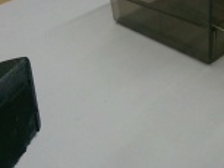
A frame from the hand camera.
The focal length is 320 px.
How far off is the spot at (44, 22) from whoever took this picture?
roughly 391 millimetres
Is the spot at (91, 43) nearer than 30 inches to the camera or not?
yep
